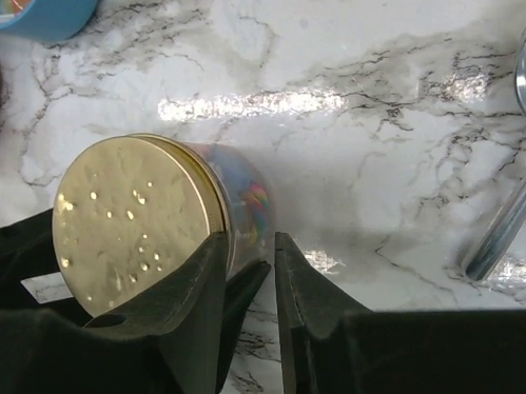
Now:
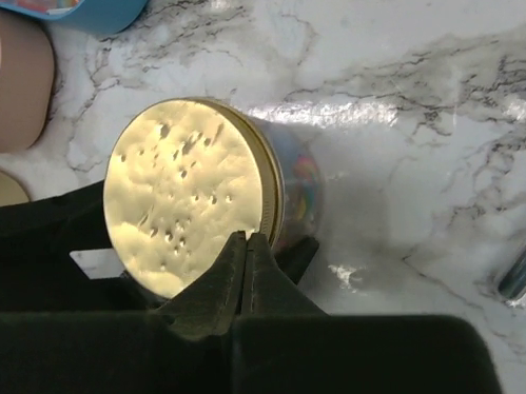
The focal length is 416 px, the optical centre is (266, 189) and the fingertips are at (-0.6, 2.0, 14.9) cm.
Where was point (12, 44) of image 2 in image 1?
out of view
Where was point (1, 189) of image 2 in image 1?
out of view
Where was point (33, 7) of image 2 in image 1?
out of view
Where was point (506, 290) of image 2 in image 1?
[473, 272]
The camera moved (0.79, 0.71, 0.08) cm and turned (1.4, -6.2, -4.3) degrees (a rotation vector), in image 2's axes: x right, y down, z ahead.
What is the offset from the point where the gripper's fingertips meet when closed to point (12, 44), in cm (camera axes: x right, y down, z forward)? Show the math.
Same point in image 1: out of view, so can't triangulate
Estimated depth: about 25.9 cm
Right of the camera: about -16.1 cm
Down from the camera: about -9.2 cm
Offset = (right, down, depth) - fingertips = (-16.1, -9.2, 25.9) - (-0.6, 2.0, 14.9) = (-15.5, -11.2, 11.0) cm
Between the fingers? no
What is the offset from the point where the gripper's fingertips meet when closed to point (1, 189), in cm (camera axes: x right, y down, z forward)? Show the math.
Same point in image 1: out of view, so can't triangulate
Estimated depth: about 29.6 cm
Right of the camera: about -19.1 cm
Down from the camera: about 0.0 cm
Offset = (right, down, depth) - fingertips = (-19.1, 0.0, 29.6) - (-0.6, 2.0, 14.9) = (-18.5, -2.0, 14.7) cm
Between the fingers? no
